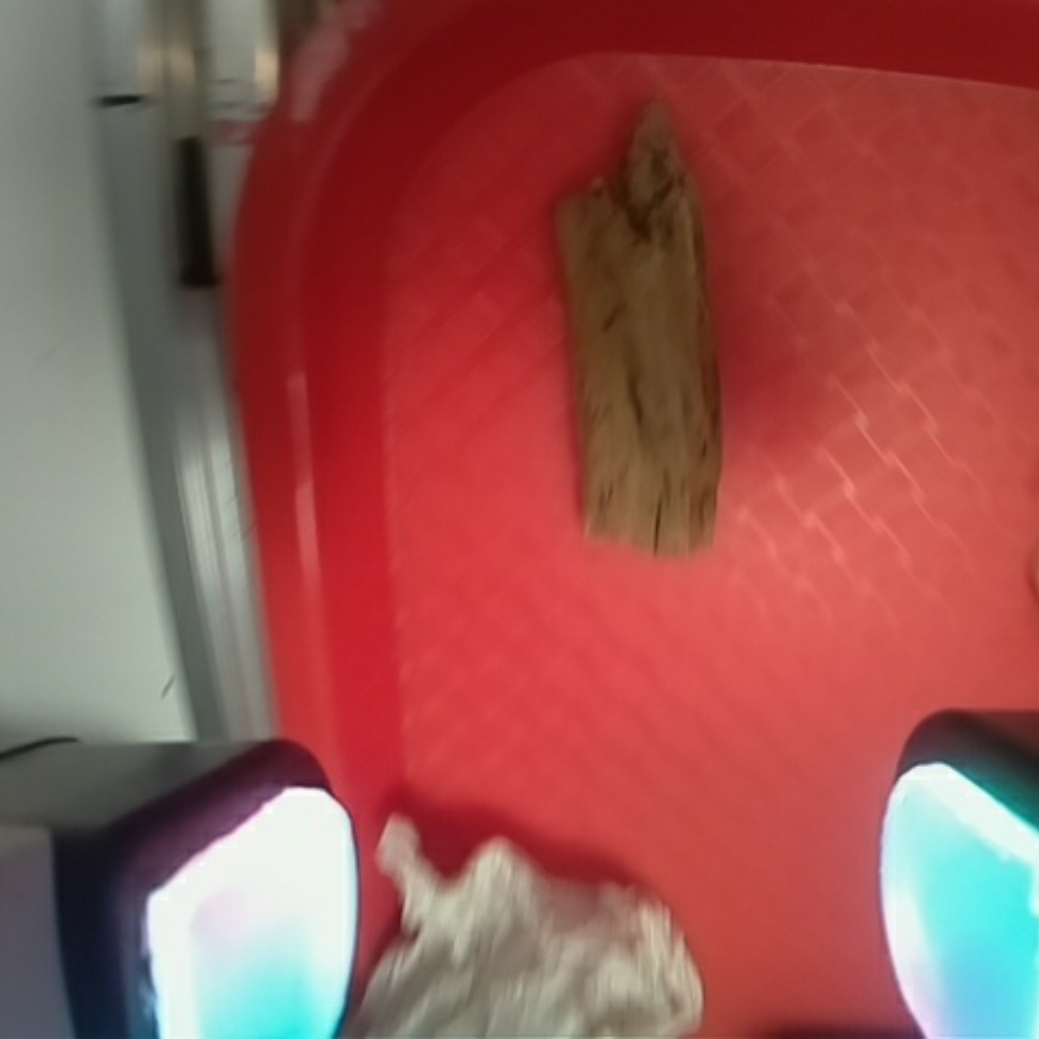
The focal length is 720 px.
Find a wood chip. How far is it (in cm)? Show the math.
Position in the image: (641, 343)
Edges: (623, 155), (662, 556)
Size in pixels = sqrt((662 - 623)**2 + (556 - 155)**2) = 403 px
True size ~ 6.5 cm
Depth = focal length * true size / size in pixels = 720 * 6.5 / 403 = 11.6 cm
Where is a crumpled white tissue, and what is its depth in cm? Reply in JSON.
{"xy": [533, 953], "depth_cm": 14.1}
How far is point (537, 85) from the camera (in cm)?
10.9
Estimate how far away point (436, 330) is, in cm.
12.2
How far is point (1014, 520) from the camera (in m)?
0.130
